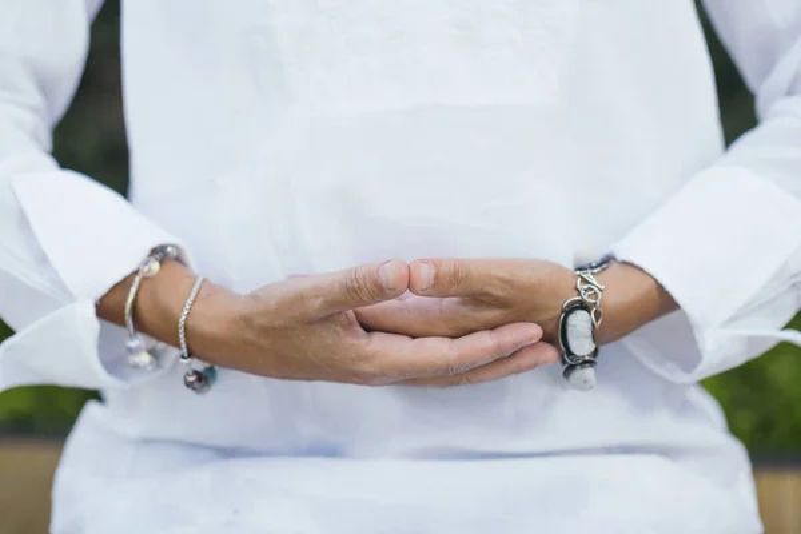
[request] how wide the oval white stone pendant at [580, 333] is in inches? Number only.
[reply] 0.5
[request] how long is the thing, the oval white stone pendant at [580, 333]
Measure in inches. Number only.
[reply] 0.9
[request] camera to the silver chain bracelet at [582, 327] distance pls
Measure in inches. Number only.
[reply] 28.9
